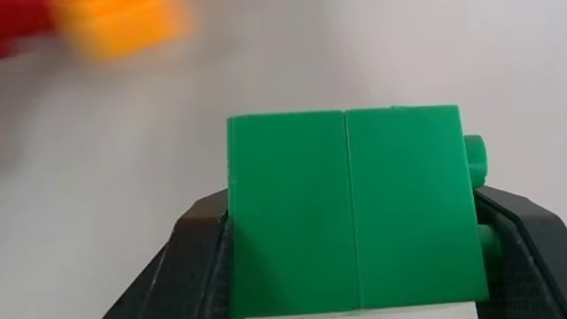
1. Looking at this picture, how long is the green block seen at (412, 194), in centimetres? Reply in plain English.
The longest visible dimension of the green block seen at (412, 194) is 3.2 cm.
